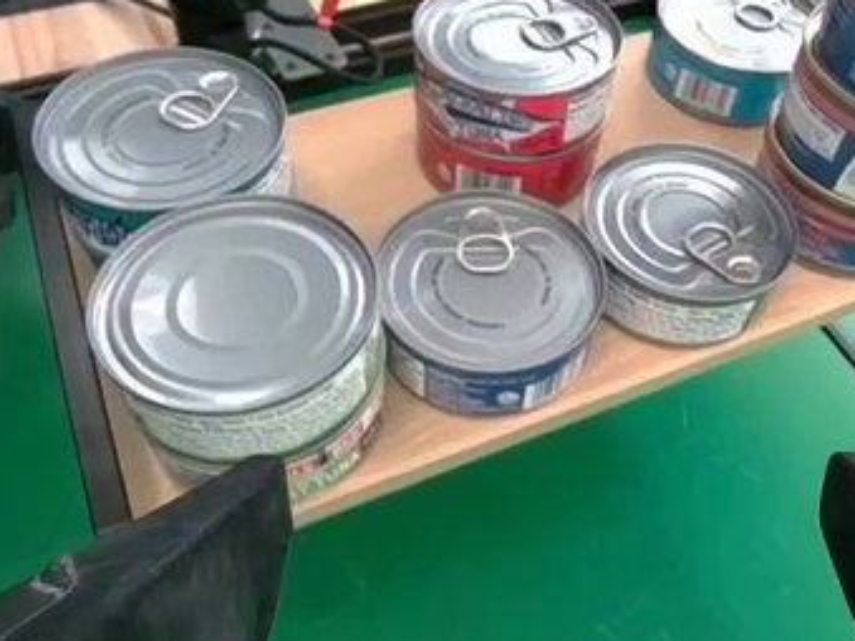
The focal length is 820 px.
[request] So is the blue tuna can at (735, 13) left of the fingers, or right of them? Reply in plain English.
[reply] Going by the photo, right.
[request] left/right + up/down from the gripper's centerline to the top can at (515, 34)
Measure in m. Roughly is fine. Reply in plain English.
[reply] Jog 0.00 m to the left and 0.06 m up.
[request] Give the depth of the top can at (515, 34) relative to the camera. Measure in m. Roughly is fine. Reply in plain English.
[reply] About 0.33 m.
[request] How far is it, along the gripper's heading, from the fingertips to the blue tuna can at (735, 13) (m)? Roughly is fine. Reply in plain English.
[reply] Estimated 0.34 m.
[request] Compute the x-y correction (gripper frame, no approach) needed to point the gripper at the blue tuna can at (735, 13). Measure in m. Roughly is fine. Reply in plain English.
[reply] The sideways and vertical offset from the gripper's axis to the blue tuna can at (735, 13) is 0.11 m to the right and 0.07 m up.
